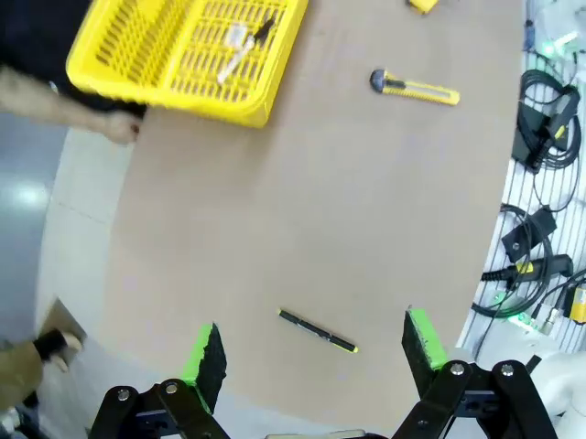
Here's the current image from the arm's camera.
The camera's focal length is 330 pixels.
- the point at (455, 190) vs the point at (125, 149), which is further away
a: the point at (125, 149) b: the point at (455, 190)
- a
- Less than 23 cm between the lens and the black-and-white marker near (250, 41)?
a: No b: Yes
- a
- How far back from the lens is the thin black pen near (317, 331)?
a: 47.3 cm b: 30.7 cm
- a
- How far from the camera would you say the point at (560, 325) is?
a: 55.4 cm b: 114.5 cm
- a
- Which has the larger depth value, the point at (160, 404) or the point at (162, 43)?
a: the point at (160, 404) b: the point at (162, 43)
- b
